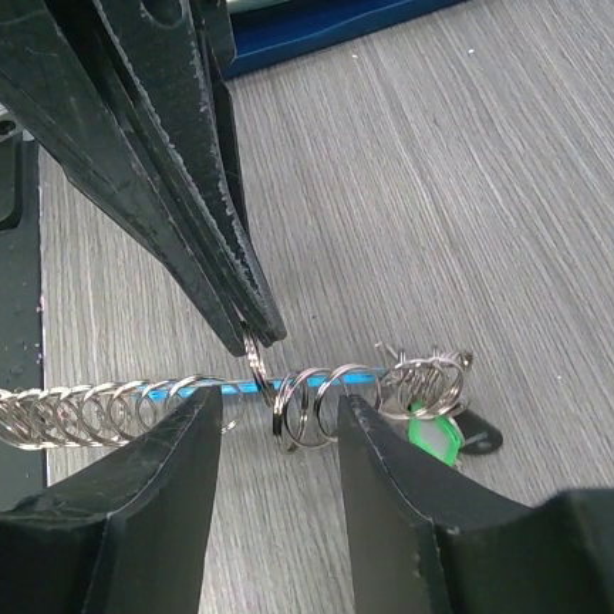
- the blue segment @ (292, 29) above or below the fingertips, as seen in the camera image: Above.
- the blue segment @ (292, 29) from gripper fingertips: 311 mm.
